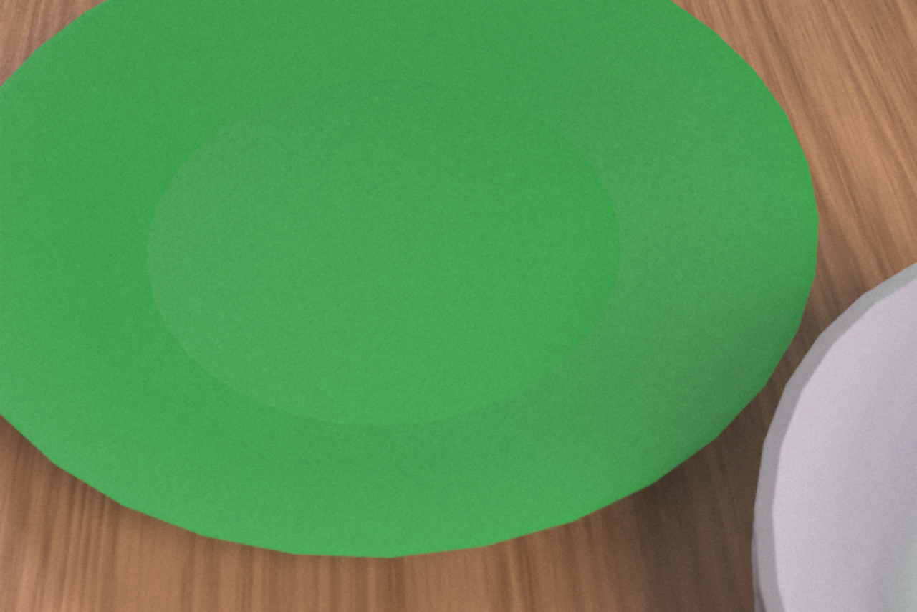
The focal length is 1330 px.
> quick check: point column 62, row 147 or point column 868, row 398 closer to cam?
It's point column 868, row 398.
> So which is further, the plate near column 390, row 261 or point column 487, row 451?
It would be the plate near column 390, row 261.
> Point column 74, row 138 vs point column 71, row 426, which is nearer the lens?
That would be point column 71, row 426.
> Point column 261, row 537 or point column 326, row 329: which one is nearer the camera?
Closer: point column 261, row 537
